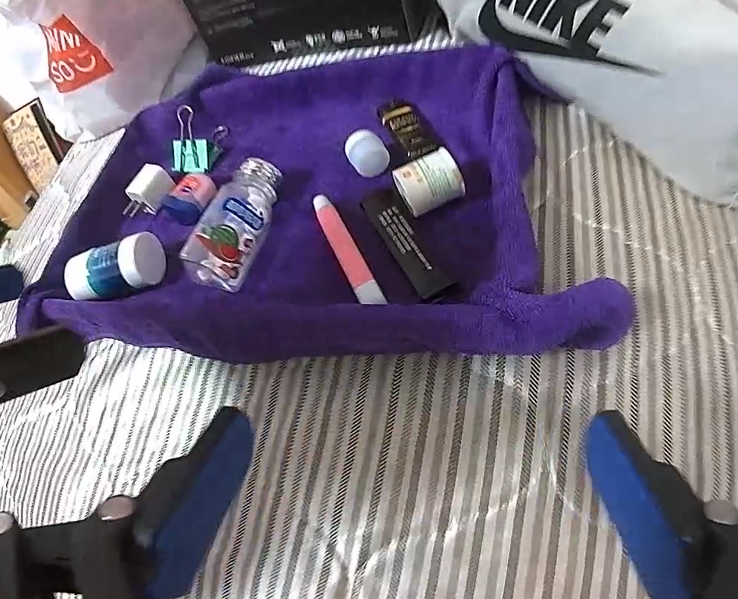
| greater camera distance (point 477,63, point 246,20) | point 246,20 |
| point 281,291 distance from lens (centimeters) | 26.2 |
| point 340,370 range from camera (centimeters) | 23.1 |
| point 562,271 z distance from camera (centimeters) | 22.4 |
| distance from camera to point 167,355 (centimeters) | 27.0 |
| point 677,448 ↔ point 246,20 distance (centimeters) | 46.6 |
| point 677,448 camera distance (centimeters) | 16.3 |
